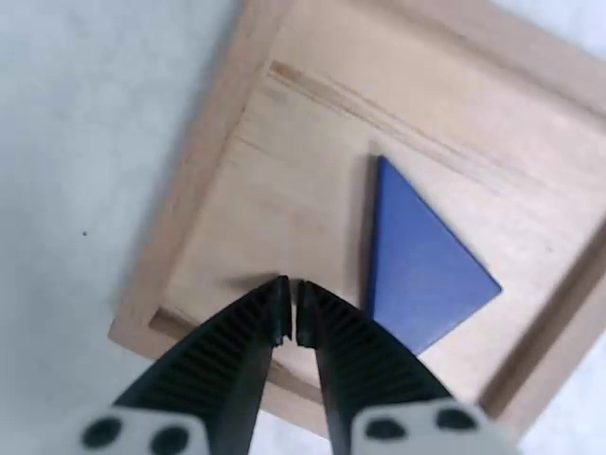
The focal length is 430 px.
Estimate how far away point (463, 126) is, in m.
0.12
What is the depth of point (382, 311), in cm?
12.9
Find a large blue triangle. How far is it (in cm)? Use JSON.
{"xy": [428, 283], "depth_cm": 12.7}
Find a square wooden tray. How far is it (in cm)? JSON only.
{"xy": [485, 108], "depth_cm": 11.6}
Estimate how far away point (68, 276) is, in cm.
13.1
